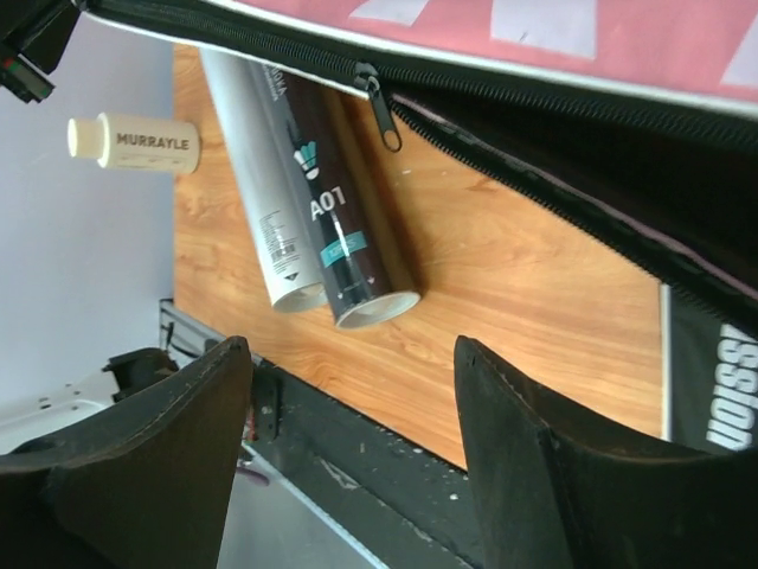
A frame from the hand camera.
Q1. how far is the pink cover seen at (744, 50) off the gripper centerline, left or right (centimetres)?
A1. Right by 9.4cm.

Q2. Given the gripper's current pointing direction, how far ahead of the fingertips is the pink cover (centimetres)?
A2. 3.1cm.

